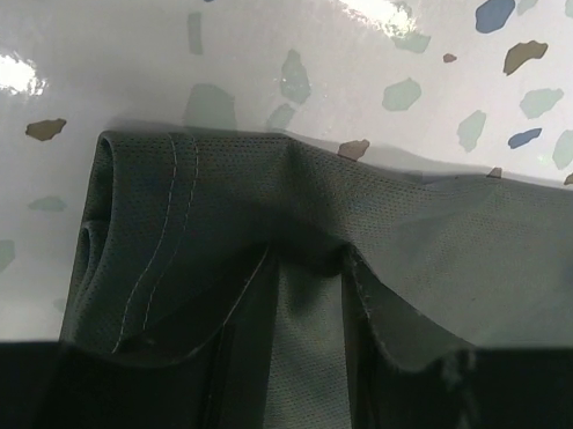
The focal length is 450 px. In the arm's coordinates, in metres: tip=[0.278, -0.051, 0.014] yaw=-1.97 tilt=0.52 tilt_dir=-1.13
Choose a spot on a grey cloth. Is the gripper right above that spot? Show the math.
Grey cloth: pixel (508, 261)
Where the gripper would land: (303, 246)
Offset right in the image: about 0.097 m
Offset up in the image: about -0.035 m
Image right, in the arm's axes = (cos(yaw), sin(yaw)) = (cos(-1.97), sin(-1.97)) = (-0.389, -0.921)
Image up, in the arm's axes = (-sin(yaw), cos(yaw)) = (0.921, -0.389)
Move = offset right * image right + offset up * image up = 0.097 * (-0.389, -0.921) + (-0.035) * (0.921, -0.389) = (-0.070, -0.076) m
New position = tip + move = (0.278, -0.051) + (-0.070, -0.076) = (0.208, -0.127) m
Length of the move = sqrt((-0.070)^2 + (-0.076)^2) = 0.103 m
Lined up (within 0.02 m)? 0.103 >= 0.02, so no
